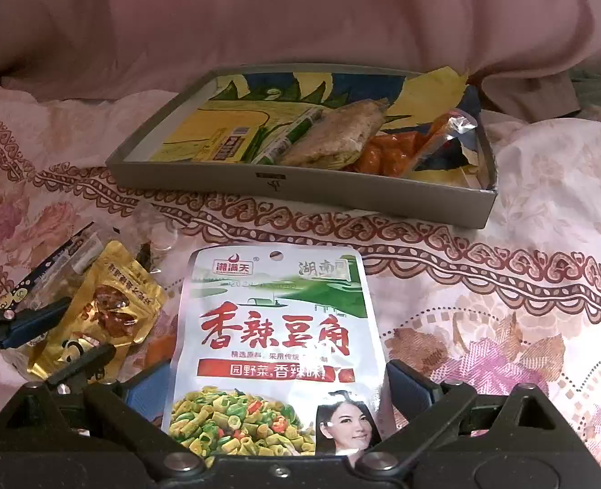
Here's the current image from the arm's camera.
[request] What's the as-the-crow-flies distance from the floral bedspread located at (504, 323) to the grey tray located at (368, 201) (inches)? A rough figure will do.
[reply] 5 inches
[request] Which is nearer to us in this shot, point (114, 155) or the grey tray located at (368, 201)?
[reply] The grey tray located at (368, 201)
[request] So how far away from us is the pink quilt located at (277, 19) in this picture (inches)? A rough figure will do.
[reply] 18 inches
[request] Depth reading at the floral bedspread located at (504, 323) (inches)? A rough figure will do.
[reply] 7 inches
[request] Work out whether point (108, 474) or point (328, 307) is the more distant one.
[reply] Point (328, 307)
